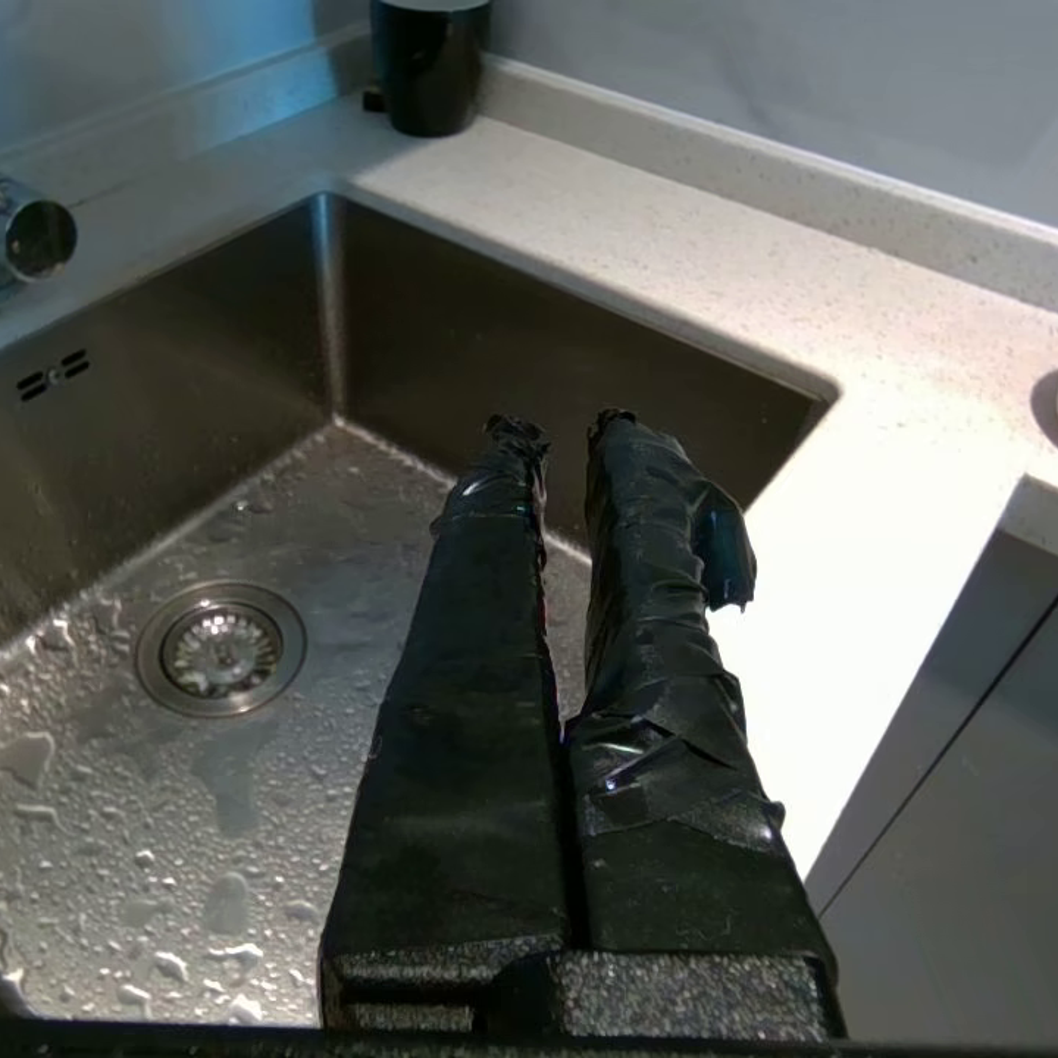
Before I do anything, I need to know how wide the round drain is. (Unit: meters)
Approx. 0.111 m.

What's the straight distance from the round drain at column 222, row 637 over to the chrome faucet at column 0, row 229, in meters?
Approx. 0.291 m.

i need the depth for the round drain
(Unit: meters)
Approx. 0.657 m.

